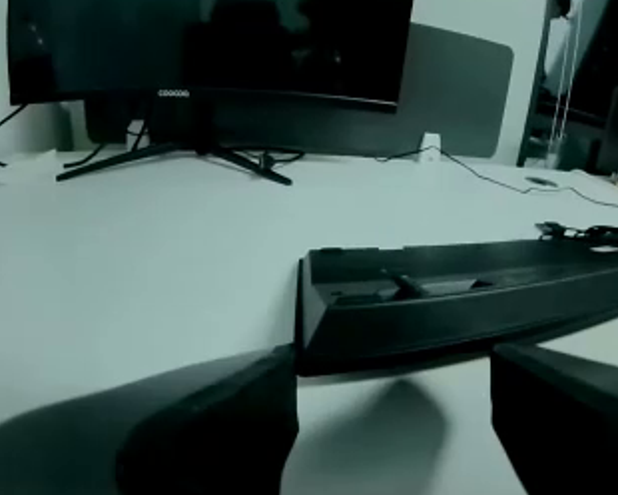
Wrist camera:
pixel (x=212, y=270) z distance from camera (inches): 9
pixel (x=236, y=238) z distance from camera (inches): 10
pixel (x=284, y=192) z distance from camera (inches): 14
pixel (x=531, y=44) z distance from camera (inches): 22
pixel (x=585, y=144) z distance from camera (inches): 33
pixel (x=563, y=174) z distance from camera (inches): 20
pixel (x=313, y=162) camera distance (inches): 19
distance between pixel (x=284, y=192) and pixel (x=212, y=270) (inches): 6
